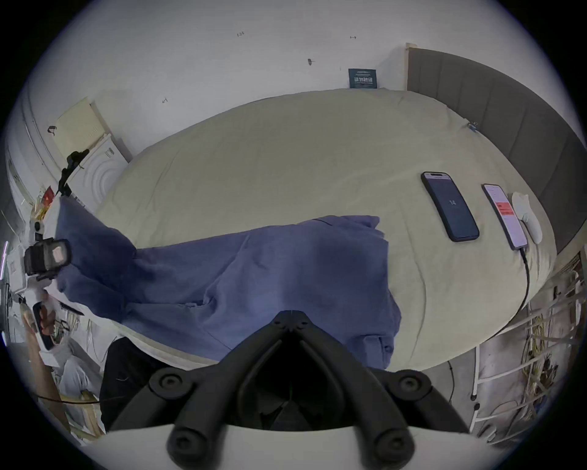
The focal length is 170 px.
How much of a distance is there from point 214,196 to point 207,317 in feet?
0.807

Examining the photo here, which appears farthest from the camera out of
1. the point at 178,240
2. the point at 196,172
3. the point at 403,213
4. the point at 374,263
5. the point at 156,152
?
the point at 156,152

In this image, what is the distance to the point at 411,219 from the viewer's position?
22.4 centimetres

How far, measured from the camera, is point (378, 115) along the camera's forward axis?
41.6 cm

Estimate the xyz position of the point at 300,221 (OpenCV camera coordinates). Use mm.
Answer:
(10, -21, 259)

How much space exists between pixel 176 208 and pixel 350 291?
0.393 meters

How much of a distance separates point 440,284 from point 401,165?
0.235 m

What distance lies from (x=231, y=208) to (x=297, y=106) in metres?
0.548

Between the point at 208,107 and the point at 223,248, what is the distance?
1151 mm

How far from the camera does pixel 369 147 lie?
1.071 ft

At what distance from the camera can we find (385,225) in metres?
0.227

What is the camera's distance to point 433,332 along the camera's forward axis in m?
0.140

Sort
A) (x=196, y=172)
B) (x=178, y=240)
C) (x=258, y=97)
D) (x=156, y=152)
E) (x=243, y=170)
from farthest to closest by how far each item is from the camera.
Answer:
(x=258, y=97) > (x=156, y=152) > (x=196, y=172) > (x=243, y=170) > (x=178, y=240)

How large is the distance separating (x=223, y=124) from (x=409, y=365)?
0.912 m

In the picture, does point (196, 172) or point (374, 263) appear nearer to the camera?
point (374, 263)

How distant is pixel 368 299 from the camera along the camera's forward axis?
5.74 inches

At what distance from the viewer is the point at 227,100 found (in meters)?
0.832

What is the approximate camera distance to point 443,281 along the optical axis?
0.550 feet

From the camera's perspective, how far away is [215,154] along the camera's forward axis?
0.441 metres

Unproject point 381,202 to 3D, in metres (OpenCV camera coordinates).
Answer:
(0.138, -0.053, 0.250)

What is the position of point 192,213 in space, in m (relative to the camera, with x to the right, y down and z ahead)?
(-0.211, -0.046, 0.320)

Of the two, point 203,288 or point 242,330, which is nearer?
point 242,330

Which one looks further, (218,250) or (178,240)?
(178,240)
